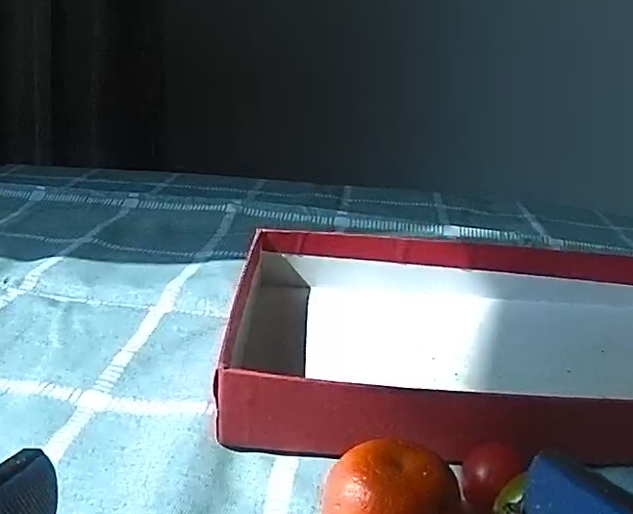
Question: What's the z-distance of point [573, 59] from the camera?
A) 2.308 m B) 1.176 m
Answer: B)

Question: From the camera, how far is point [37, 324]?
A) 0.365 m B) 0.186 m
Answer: A)

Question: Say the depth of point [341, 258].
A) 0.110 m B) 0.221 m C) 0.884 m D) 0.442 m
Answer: D)

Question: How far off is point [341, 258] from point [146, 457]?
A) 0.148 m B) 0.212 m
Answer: B)

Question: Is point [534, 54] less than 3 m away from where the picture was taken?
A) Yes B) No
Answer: A)

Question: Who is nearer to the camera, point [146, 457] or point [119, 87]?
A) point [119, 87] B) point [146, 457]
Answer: B)

